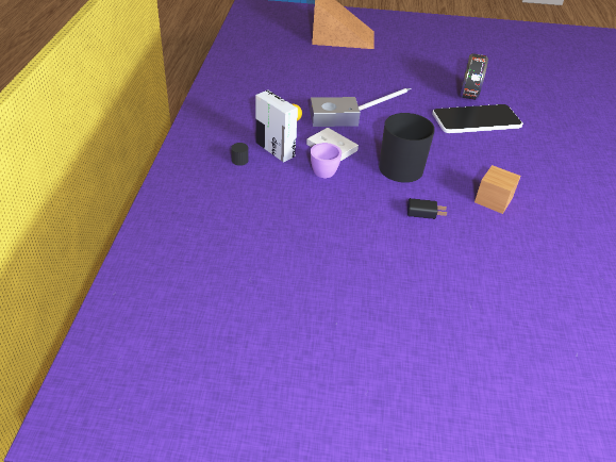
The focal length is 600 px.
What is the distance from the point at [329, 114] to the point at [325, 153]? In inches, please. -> 4.6 inches
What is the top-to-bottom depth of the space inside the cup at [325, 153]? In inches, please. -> 1.5 inches
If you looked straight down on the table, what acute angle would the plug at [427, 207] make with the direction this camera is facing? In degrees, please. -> 87°
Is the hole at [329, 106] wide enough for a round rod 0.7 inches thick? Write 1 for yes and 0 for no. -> 1
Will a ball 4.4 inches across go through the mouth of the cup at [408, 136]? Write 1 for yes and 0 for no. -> 0
